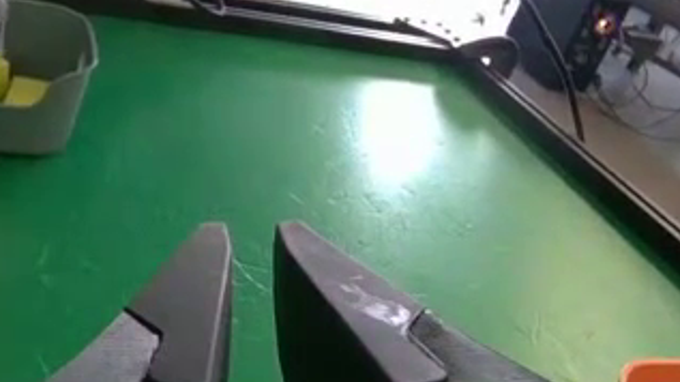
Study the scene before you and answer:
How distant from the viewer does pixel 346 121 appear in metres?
0.554

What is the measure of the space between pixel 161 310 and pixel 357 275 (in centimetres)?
2.5

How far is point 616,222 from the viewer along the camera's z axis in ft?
1.810

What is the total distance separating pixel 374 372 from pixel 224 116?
0.443 metres

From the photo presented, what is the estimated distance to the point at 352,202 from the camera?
1.489 feet

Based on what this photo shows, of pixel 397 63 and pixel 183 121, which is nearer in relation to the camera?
pixel 183 121

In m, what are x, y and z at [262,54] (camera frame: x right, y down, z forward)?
(-0.069, -0.121, 0.621)

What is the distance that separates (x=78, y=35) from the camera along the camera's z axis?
41.4cm

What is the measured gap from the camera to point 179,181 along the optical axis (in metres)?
0.408

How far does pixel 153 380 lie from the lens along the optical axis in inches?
2.39

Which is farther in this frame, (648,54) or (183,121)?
(648,54)

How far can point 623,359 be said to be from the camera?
0.408 metres

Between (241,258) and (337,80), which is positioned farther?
(337,80)

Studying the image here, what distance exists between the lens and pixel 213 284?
82 millimetres

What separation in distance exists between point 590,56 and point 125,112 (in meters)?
3.550

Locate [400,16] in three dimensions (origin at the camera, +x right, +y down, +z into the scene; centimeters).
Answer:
(6.1, -18.6, 76.0)

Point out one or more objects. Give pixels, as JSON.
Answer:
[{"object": "clear bin", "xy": [54, 104]}]
